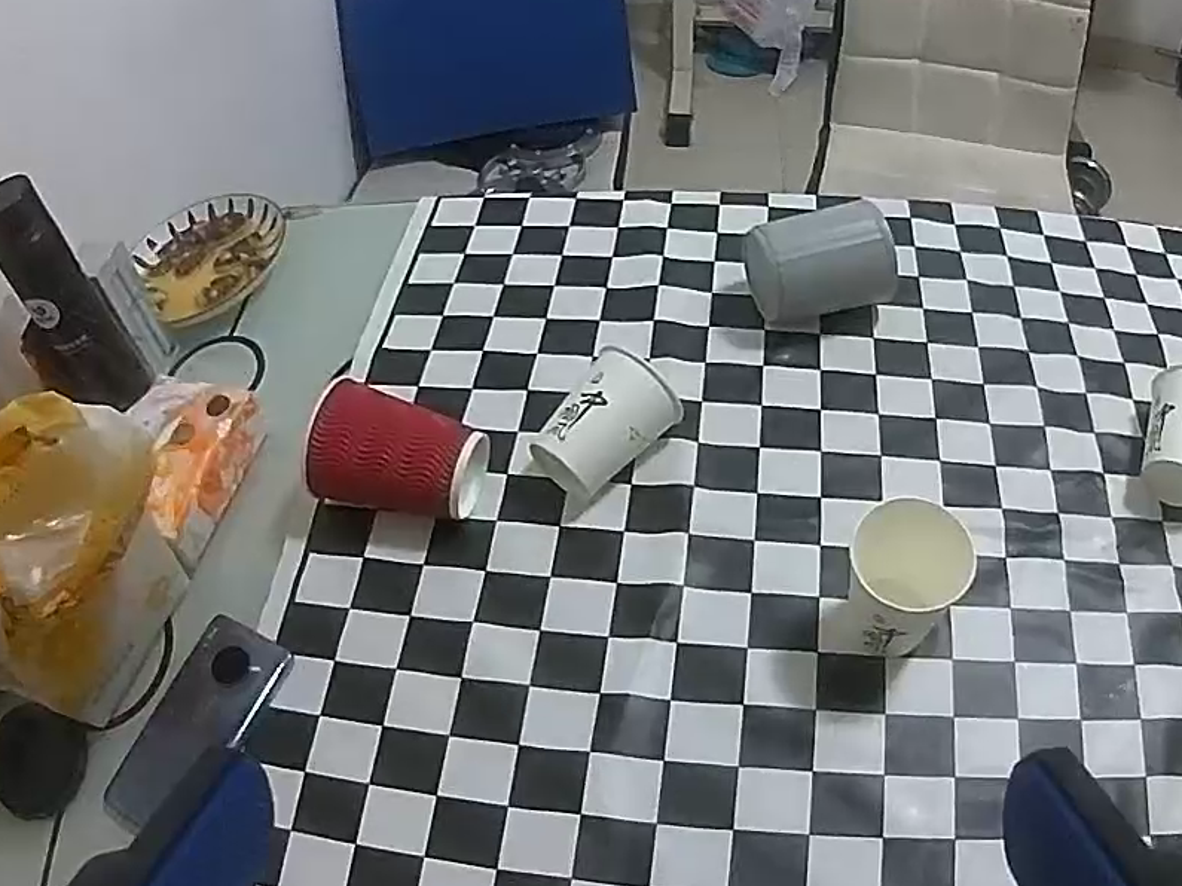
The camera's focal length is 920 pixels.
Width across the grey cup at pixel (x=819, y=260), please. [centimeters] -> Roughly 8.3cm
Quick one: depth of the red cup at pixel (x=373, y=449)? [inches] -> Roughly 24.2in
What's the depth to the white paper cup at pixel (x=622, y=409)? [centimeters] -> Roughly 64.1cm
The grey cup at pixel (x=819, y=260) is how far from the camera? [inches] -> Roughly 27.8in
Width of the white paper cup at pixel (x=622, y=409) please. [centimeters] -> Roughly 6.5cm
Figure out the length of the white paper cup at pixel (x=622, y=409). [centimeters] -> Roughly 10.7cm
